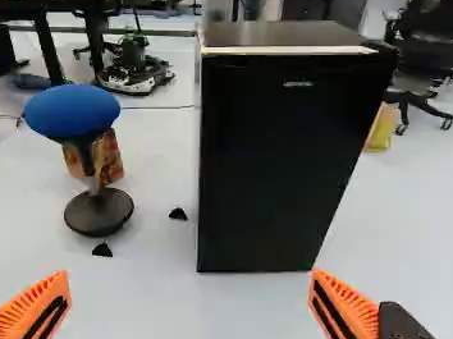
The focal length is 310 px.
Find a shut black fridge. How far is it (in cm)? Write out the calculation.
Location: (287, 166)
Edge pixels: (198, 139), (364, 140)
Size in pixels = sqrt((364 - 198)**2 + (140 - 139)**2) = 166 px
True size ~ 45.4 cm
Distance from the camera = focal length * true size / size in pixels = 310 * 45.4 / 166 = 84.8 cm
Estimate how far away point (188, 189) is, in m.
1.610
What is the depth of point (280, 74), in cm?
71.7
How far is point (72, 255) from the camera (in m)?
1.275
